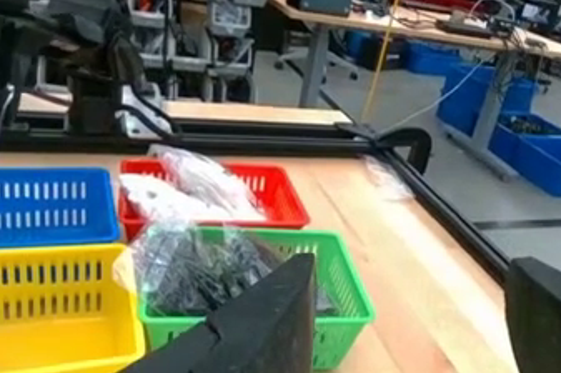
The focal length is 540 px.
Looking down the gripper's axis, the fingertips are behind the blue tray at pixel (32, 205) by 31 centimeters.
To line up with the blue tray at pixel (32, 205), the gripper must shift left.
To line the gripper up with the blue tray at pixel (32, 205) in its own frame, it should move 28 centimeters left and 12 centimeters down.
